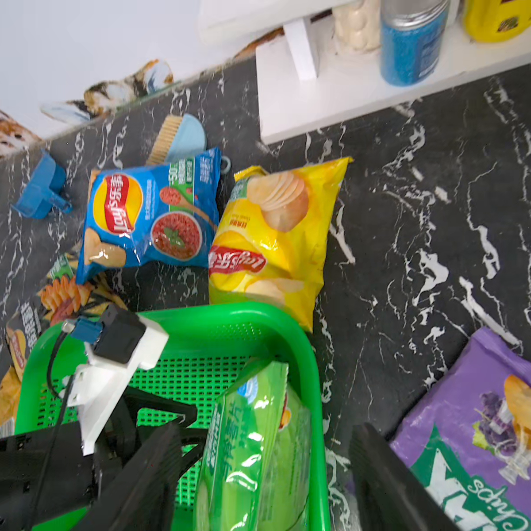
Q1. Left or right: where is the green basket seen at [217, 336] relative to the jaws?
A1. Left

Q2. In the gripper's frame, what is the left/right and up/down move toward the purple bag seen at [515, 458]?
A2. 20.7 centimeters right and 15.3 centimeters down

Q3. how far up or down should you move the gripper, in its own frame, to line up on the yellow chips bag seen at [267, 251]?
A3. 3.6 centimeters down

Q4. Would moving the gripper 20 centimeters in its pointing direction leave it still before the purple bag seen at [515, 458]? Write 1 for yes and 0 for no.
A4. 0

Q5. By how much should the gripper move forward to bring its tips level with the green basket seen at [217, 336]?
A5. Approx. 21.5 centimeters

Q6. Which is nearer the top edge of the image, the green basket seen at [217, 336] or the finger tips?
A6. The green basket seen at [217, 336]

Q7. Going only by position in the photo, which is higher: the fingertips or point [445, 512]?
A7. The fingertips

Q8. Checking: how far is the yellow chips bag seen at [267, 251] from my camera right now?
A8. Approx. 31.1 centimeters

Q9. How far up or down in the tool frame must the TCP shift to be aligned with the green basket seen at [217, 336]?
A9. 13.3 centimeters down

